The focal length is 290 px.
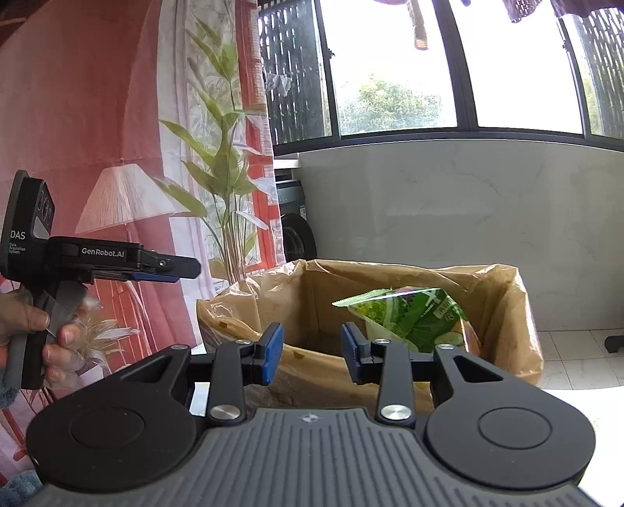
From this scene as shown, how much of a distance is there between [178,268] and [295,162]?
1330 mm

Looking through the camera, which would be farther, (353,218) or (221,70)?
(353,218)

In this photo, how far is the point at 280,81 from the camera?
1.498m

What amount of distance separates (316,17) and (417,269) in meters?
1.785

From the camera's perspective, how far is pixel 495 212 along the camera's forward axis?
1.166 m

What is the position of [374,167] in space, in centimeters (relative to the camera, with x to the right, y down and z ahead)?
(31.9, -45.0, 137.7)

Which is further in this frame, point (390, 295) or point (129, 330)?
point (129, 330)

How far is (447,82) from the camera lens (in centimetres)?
120.1

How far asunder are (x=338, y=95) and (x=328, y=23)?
1.637 ft

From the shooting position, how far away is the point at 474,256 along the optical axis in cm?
127.3

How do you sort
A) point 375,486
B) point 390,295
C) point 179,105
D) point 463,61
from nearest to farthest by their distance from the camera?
point 375,486, point 390,295, point 179,105, point 463,61

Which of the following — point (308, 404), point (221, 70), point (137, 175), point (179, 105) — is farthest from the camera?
point (221, 70)

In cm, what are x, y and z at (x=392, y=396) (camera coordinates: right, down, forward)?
(2.0, 3.3, 6.3)

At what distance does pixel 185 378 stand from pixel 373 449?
5.8cm

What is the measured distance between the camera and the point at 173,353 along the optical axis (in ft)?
0.270

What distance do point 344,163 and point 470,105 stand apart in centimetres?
75.9

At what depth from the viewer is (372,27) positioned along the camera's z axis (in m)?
1.242

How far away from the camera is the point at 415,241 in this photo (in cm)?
139.2

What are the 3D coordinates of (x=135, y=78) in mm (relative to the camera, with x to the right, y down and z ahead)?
(-380, -389, 459)

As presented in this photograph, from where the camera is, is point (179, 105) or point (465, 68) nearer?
point (179, 105)

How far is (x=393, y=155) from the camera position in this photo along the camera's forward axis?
131.5 centimetres

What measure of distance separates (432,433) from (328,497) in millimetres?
26

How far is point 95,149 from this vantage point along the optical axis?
423 millimetres
